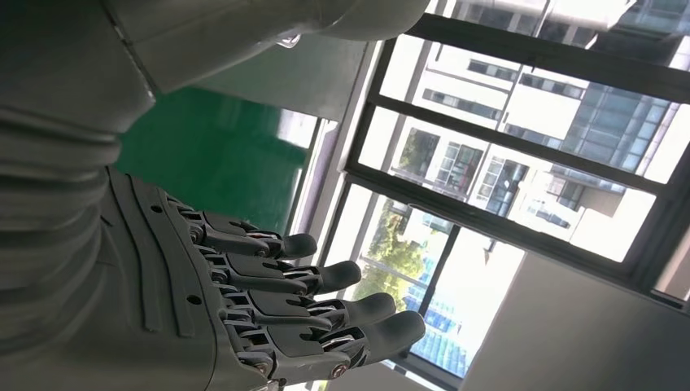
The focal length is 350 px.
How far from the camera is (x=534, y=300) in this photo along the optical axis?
219.4cm

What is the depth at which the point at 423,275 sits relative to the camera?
260.4cm

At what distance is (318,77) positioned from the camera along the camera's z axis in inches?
24.98

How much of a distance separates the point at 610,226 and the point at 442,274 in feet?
3.542

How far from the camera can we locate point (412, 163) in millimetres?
2557

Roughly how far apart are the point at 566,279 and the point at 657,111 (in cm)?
110.1

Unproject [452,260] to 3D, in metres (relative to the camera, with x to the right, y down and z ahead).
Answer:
(0.778, 0.434, 2.517)

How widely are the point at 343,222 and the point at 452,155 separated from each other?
96.3cm

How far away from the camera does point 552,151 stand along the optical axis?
222.2 cm

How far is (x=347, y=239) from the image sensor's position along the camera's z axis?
2775mm

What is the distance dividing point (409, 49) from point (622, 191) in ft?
5.403

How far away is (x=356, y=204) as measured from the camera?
107.86 inches

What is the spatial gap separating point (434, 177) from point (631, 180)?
3.795 ft

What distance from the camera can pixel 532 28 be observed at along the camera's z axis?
2194mm

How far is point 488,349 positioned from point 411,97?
70.92 inches

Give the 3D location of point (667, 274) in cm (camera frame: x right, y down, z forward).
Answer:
(182.7, 42.0, 196.4)

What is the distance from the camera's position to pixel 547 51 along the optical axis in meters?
2.171

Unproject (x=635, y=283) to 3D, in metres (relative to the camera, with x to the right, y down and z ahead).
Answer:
(1.700, 0.486, 2.023)
